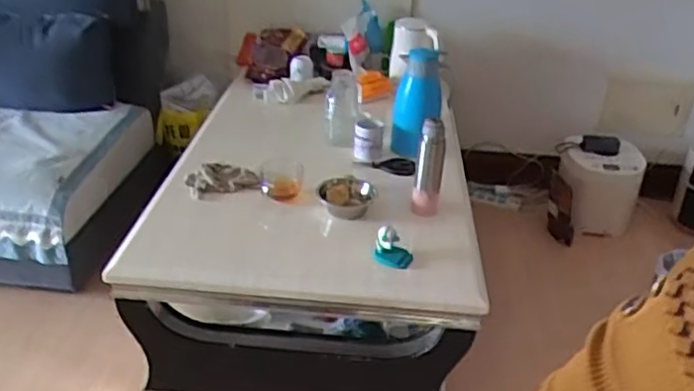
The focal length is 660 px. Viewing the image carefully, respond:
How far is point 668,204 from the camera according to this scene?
100.09 inches

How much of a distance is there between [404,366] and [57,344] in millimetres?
904

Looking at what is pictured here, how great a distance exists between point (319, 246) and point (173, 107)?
1.008 meters

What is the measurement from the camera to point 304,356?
1478 mm

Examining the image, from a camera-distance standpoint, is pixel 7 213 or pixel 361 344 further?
pixel 7 213

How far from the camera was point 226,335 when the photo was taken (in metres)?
1.478

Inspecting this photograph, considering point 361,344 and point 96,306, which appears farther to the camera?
point 96,306

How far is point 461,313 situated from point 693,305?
3.547ft

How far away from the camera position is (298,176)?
1.664m

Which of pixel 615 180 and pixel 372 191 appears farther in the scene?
pixel 615 180

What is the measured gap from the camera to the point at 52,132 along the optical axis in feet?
6.346

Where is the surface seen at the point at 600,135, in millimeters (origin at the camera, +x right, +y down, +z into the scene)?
(947, -224, 2466)

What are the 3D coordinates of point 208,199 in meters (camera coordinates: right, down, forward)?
(-0.333, 0.011, 1.590)

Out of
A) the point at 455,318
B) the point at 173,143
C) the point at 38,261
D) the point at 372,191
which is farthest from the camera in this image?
the point at 173,143

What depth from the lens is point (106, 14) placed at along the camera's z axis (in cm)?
200.7

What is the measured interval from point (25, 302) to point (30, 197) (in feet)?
1.082

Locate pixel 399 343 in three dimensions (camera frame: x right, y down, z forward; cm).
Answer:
(11.9, 33.9, 150.9)

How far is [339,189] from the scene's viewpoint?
1603 millimetres

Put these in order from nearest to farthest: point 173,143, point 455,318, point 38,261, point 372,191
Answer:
point 455,318 < point 372,191 < point 38,261 < point 173,143

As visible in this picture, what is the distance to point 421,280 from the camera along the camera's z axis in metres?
1.396

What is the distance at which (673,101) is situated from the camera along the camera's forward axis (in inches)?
99.15

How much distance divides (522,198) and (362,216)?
1273 millimetres

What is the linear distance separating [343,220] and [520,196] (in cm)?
130.4
